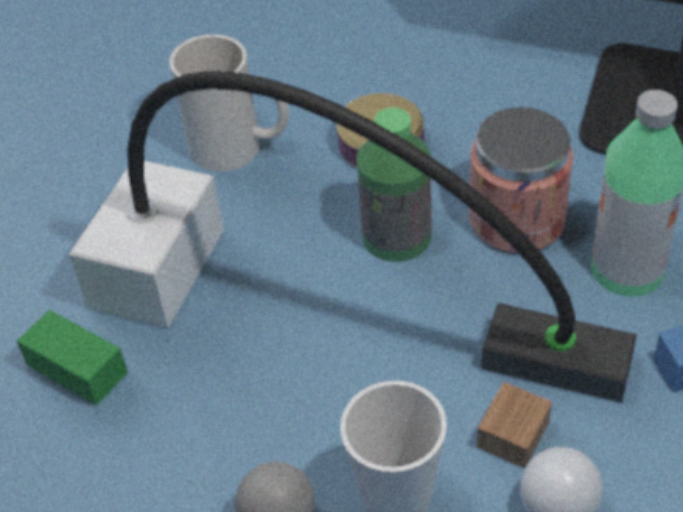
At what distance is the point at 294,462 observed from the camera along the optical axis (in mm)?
934

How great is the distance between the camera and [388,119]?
3.199 ft

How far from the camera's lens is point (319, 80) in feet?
4.044

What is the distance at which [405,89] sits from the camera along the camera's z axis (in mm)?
1216

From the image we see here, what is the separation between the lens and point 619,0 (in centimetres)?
129.6

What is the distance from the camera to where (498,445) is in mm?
912

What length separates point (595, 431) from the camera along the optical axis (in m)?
0.932

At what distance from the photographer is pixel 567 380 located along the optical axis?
94.9 cm

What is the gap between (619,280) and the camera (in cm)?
100.7
